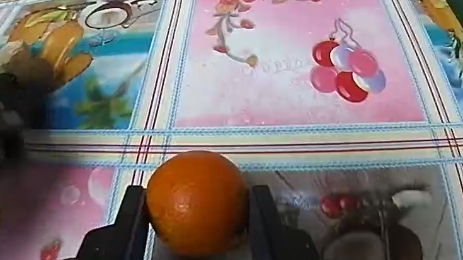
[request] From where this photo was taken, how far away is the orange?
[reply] 10.4 cm.
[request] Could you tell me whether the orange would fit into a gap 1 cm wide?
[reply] No.
